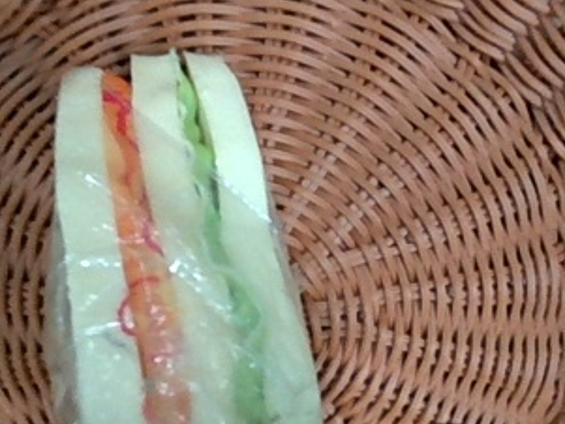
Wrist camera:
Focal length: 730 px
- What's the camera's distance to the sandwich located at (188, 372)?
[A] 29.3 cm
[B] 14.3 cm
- B
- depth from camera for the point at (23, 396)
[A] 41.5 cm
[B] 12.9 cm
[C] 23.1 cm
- C
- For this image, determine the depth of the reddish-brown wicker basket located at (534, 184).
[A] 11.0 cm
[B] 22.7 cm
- B
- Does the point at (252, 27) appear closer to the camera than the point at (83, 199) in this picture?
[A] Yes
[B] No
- B
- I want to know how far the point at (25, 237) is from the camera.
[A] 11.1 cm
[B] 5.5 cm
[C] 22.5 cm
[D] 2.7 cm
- C
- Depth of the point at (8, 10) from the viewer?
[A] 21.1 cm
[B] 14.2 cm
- A
